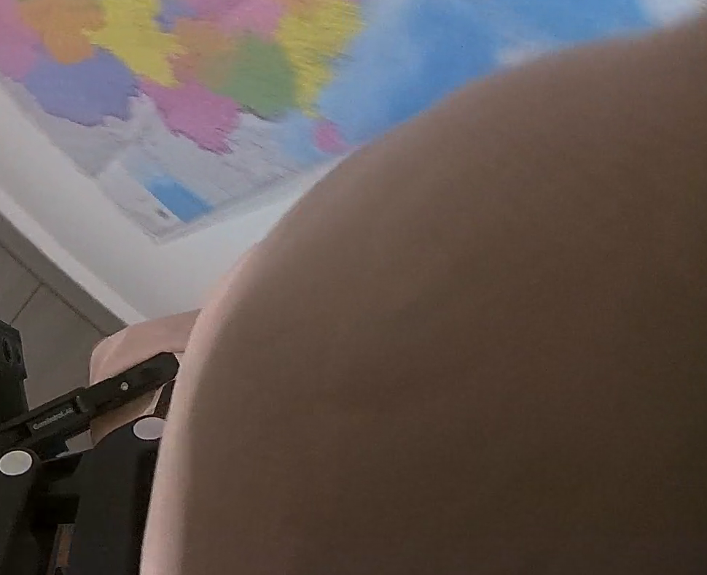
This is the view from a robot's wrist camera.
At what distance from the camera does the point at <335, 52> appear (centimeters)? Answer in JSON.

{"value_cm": 28.4}

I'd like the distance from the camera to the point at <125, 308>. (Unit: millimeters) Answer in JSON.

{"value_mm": 1307}

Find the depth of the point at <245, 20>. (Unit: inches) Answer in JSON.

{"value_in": 11.2}

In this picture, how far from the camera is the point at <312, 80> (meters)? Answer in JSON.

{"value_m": 0.315}

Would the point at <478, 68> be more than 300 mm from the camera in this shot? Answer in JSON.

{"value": false}

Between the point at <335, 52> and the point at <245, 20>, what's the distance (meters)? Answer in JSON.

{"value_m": 0.077}

